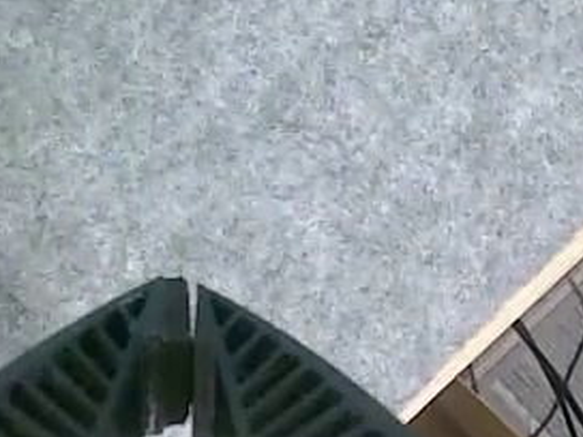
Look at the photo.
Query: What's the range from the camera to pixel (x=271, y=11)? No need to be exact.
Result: 23cm
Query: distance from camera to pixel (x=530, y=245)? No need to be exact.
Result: 26cm
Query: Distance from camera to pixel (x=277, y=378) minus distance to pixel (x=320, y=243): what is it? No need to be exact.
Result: -13cm
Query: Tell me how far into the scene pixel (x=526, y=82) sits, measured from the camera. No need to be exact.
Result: 25cm
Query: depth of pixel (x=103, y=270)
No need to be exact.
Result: 24cm
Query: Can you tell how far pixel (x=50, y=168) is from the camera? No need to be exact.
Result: 23cm
